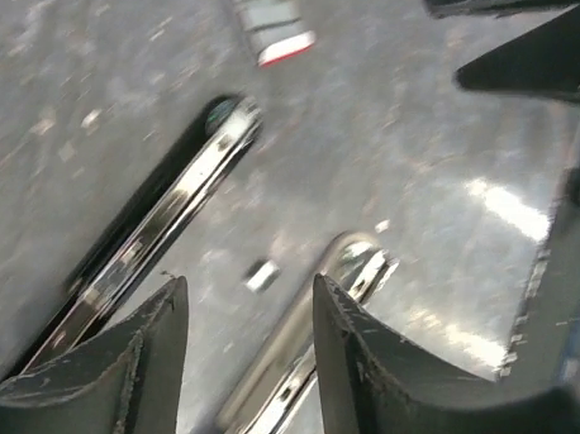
Would you say the surface at <146, 130> sits under 5 in away from the camera? Reply YES or NO.
NO
Would you say the surface at <543, 9> sits under 4 in away from the camera? Reply YES or NO.
NO
Would you say the surface at <277, 182> sits under 7 in away from the camera? Reply YES or NO.
NO
Would you say the surface at <522, 177> sits under 30 in away from the camera? Reply YES or NO.
YES
